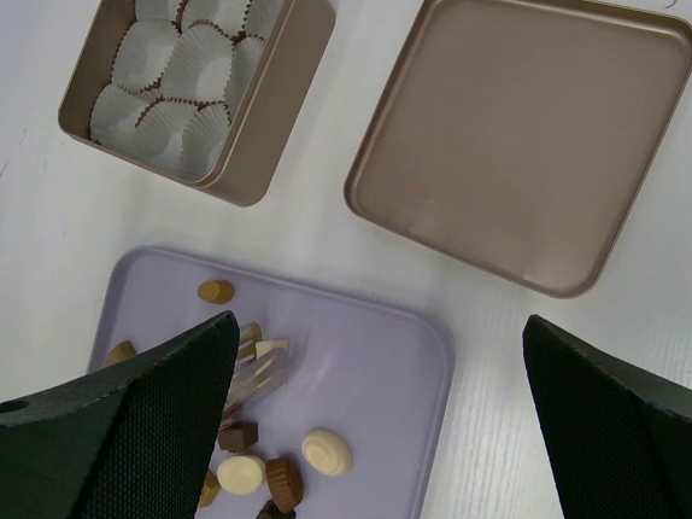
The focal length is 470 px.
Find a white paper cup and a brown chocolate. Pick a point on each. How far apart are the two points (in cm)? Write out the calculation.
White paper cup: at (148, 44), depth ~ 41.6 cm
Brown chocolate: at (285, 482), depth ~ 31.9 cm
Gap in the image plane ~ 37.4 cm
Depth gap = 41.6 - 31.9 = 9.7 cm
Total distance = sqrt(gap in the image plane**2 + depth gap**2) = sqrt(37.4**2 + 9.7**2) = 38.6 cm
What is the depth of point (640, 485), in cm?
8.2
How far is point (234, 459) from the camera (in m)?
0.341
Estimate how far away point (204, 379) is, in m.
0.124
